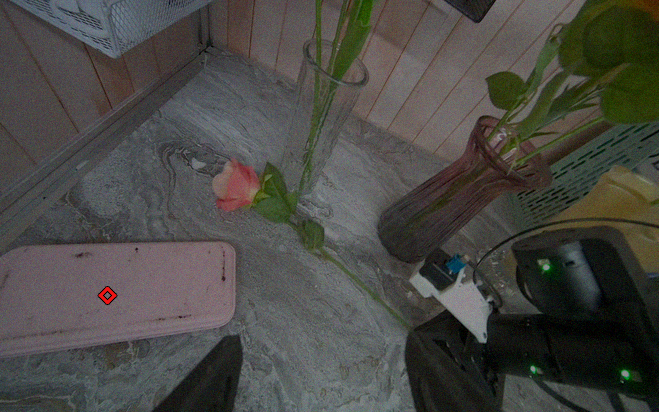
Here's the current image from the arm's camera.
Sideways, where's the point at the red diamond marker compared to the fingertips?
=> Left 20.7 centimeters
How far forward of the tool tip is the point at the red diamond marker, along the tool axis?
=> 10.1 centimeters
